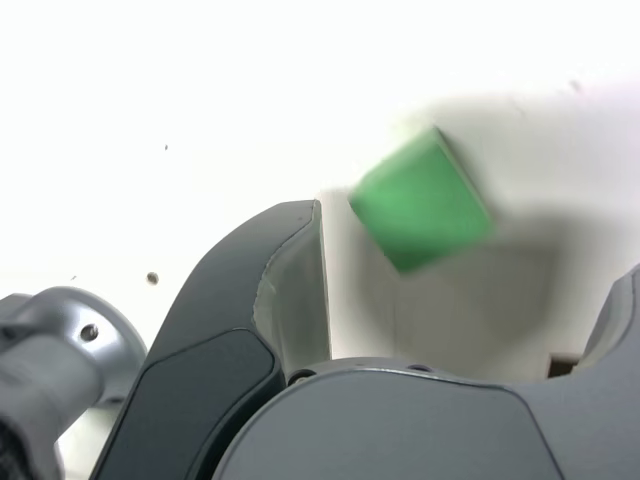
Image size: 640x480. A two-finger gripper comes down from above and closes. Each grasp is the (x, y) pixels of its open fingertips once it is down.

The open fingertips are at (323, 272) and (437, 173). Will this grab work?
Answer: No

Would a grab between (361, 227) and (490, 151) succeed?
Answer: Yes

